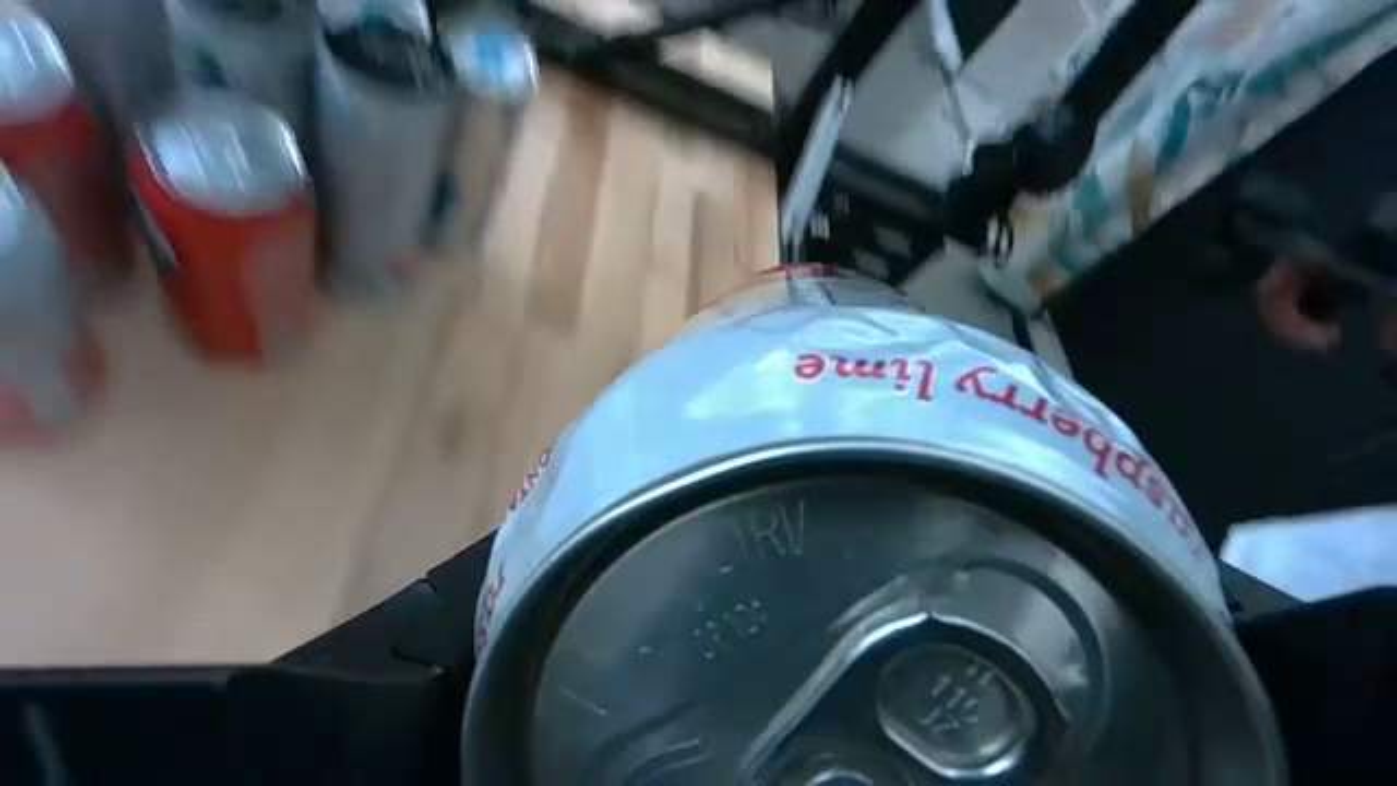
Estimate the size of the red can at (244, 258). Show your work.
Actual size ~ 12.8 cm
Edges: (189, 93), (276, 354)
Apparent size = sqrt((276 - 189)**2 + (354 - 93)**2) = 275 px
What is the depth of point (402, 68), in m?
0.309
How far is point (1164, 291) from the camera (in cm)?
215.3
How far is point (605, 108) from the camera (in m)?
0.681
